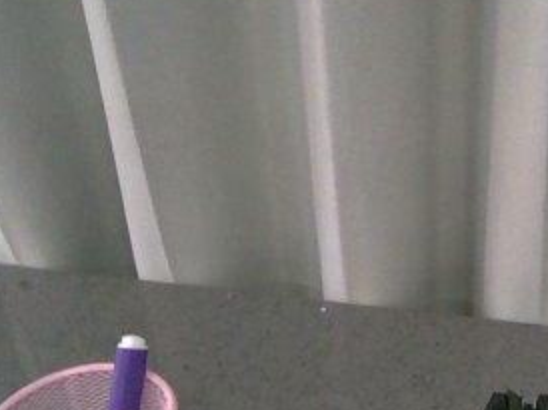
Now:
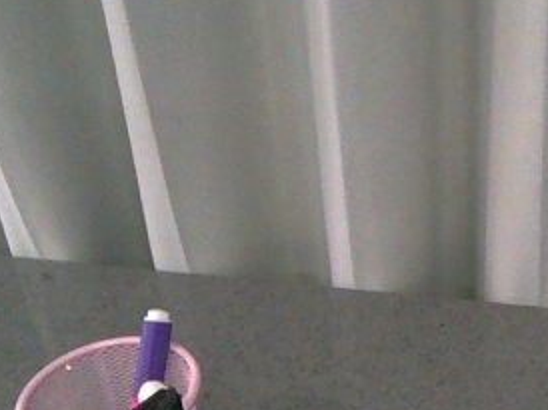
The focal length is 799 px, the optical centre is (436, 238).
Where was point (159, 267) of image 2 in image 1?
[142, 275]
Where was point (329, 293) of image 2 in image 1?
[319, 306]
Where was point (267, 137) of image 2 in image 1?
[256, 141]
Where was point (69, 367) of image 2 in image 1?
[35, 397]
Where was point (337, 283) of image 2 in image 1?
[328, 296]
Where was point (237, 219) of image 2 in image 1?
[223, 226]
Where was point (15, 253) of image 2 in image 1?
out of view
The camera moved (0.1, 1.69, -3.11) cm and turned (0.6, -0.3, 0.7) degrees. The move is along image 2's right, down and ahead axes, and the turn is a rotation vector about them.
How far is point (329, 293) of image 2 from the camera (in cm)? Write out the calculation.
In image 1: (319, 306)
Lens distortion: small
Corrected for the turn = (319, 306) rotated by (-0.6, 0.3, -0.7) degrees = (324, 316)
Shift in y = 316 - 293 = 23 px
Pixels from centre = 316 - 238 = 78 px
Depth = (focal length · move down - pixels from centre · move ahead) / shift = (799 · 1.69 - 78 · (-3.11)) / 23 = (1350.31 - (-242.58)) / 23 = 1592.89 / 23 = 69.3 cm
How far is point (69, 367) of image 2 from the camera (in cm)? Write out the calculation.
In image 1: (35, 397)
Lens distortion: small
Corrected for the turn = (35, 397) rotated by (-0.6, 0.3, -0.7) degrees = (41, 410)
Shift in y = 410 - 367 = 43 px
Pixels from centre = 410 - 238 = 172 px
Depth = (focal length · move down - pixels from centre · move ahead) / shift = (799 · 1.69 - 172 · (-3.11)) / 43 = (1350.31 - (-534.92)) / 43 = 1885.23 / 43 = 43.8 cm
